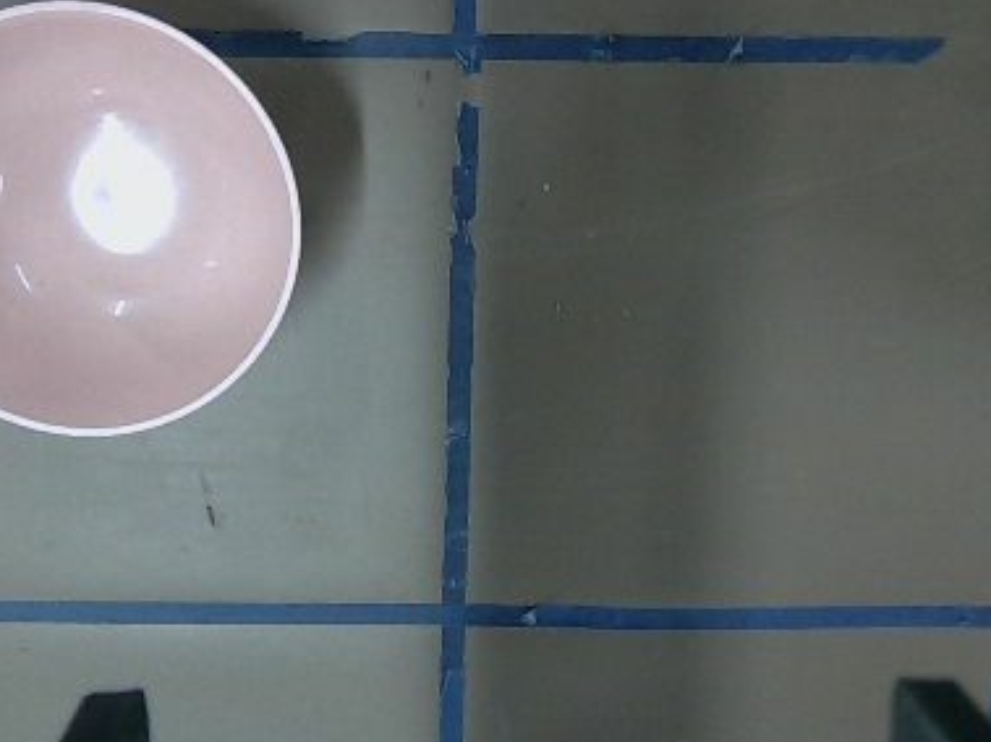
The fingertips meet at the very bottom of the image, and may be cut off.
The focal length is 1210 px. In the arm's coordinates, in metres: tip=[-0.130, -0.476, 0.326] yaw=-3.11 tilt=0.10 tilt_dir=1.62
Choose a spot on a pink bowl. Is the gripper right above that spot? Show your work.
Pink bowl: pixel (82, 202)
Going straight down, the gripper lands at: (447, 262)
Error right in the image: about -0.142 m
Error up in the image: about 0.027 m
Image right, in the arm's axes = (cos(yaw), sin(yaw)) = (cos(-3.11), sin(-3.11)) = (-1.000, -0.032)
Image up, in the arm's axes = (-sin(yaw), cos(yaw)) = (0.032, -1.000)
Move = error right * image right + error up * image up = -0.142 * (-1.000, -0.032) + 0.027 * (0.032, -1.000) = (0.143, -0.022) m
Goal = tip + move = (-0.130, -0.476) + (0.143, -0.022) = (0.013, -0.498) m
Length of the move = sqrt(0.143^2 + (-0.022)^2) = 0.145 m
Lined up (within 0.02 m)? 0.145 >= 0.02, so no
